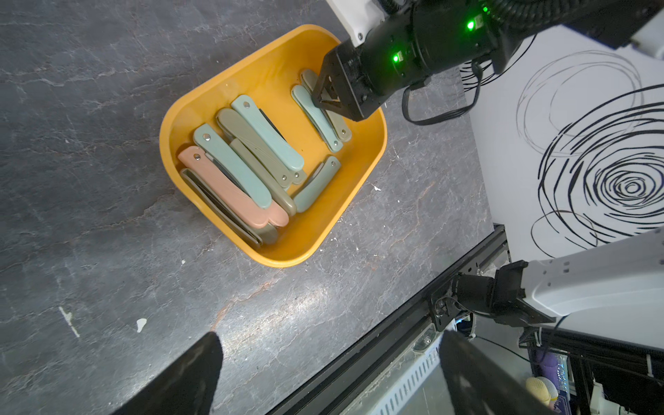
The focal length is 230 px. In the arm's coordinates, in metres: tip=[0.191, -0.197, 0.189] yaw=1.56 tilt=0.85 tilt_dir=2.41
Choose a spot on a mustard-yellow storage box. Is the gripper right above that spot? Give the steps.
Mustard-yellow storage box: pixel (362, 169)
Spot straight below the gripper: (225, 282)
Gap right in the picture ≈ 0.143 m
Gap up in the picture ≈ 0.123 m
Picture right, in the arm's axes = (cos(yaw), sin(yaw)) = (cos(1.56), sin(1.56)) = (0.011, 1.000)
Picture up, in the arm's axes = (-sin(yaw), cos(yaw)) = (-1.000, 0.011)
Move = gap right × picture right + gap up × picture up = 0.143 × (0.011, 1.000) + 0.123 × (-1.000, 0.011) = (-0.121, 0.144) m
New position = tip + move = (0.191, -0.197) + (-0.121, 0.144) = (0.070, -0.053) m
Distance to move = √((-0.121)² + 0.144²) = 0.188 m
Lined up (within 0.02 m)? 0.188 ≥ 0.02, so no
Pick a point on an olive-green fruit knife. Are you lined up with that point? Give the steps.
Olive-green fruit knife: pixel (343, 128)
Spot straight below the gripper: (225, 282)
Gap right in the picture ≈ 0.141 m
Gap up in the picture ≈ 0.187 m
Picture right, in the arm's axes = (cos(yaw), sin(yaw)) = (cos(1.56), sin(1.56)) = (0.011, 1.000)
Picture up, in the arm's axes = (-sin(yaw), cos(yaw)) = (-1.000, 0.011)
Move = gap right × picture right + gap up × picture up = 0.141 × (0.011, 1.000) + 0.187 × (-1.000, 0.011) = (-0.185, 0.143) m
New position = tip + move = (0.191, -0.197) + (-0.185, 0.143) = (0.006, -0.054) m
Distance to move = √((-0.185)² + 0.143²) = 0.234 m
Lined up (within 0.02 m)? 0.234 ≥ 0.02, so no
